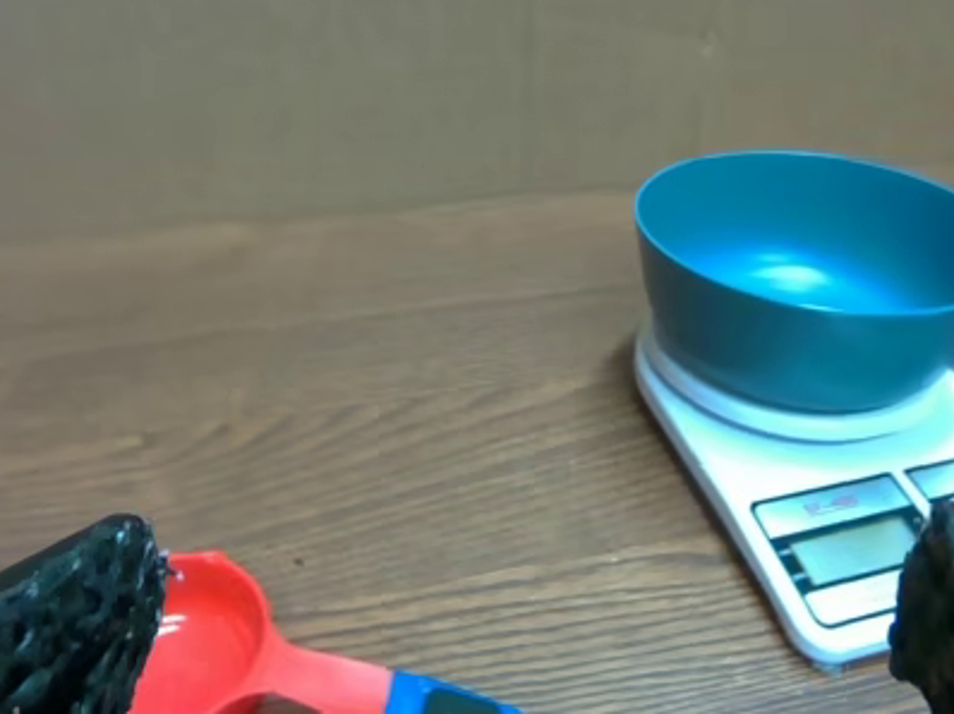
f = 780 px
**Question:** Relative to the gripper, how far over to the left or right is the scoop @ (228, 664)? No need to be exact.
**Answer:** 10 cm left

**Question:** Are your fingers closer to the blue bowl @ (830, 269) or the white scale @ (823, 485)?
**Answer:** the white scale

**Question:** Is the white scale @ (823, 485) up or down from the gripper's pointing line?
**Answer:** down

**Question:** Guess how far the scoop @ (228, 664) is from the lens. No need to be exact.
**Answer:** approx. 25 cm

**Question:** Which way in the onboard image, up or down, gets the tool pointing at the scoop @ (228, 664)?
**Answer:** down

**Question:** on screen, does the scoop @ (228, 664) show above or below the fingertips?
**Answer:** below

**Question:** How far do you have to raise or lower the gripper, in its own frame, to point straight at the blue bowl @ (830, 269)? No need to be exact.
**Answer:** 11 cm down

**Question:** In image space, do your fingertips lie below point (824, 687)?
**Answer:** no

